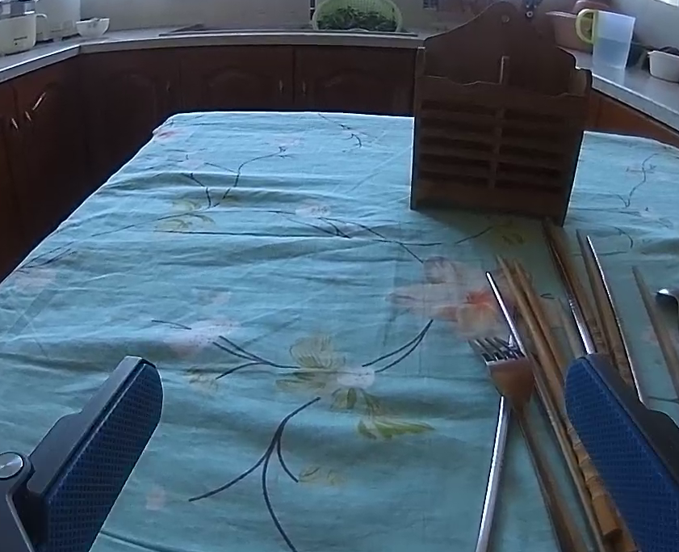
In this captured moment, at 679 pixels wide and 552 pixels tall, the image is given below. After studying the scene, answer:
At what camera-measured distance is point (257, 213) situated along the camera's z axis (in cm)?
43.2

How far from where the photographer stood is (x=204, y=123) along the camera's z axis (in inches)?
25.91

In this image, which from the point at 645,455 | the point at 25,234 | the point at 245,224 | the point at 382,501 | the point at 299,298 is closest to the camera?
the point at 645,455

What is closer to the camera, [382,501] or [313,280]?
[382,501]

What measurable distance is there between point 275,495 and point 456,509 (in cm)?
7.8

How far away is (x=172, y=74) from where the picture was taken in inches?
56.27

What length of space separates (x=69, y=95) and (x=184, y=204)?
1251 millimetres

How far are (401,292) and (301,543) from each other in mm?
192

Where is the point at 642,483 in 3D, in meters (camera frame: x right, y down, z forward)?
(0.052, 0.038, 0.072)

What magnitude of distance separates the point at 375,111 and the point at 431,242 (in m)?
1.207

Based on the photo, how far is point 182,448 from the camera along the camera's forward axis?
8.80 inches

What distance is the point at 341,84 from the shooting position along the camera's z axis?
4.779ft

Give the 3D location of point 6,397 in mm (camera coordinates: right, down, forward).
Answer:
(-182, 72, 230)

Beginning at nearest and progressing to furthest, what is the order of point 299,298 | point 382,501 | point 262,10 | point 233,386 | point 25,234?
point 382,501 < point 233,386 < point 299,298 < point 25,234 < point 262,10

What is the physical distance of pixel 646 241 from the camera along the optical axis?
393 millimetres

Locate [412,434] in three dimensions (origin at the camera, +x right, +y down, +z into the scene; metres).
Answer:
(0.035, 0.078, 0.238)

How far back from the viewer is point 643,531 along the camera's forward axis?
0.069 meters

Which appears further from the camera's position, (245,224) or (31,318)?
(245,224)

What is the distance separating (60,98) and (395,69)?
103.8cm

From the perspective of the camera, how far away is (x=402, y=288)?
1.125ft

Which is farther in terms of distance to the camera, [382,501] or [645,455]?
[382,501]

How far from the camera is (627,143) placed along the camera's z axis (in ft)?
2.223

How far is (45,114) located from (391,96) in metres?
1.048
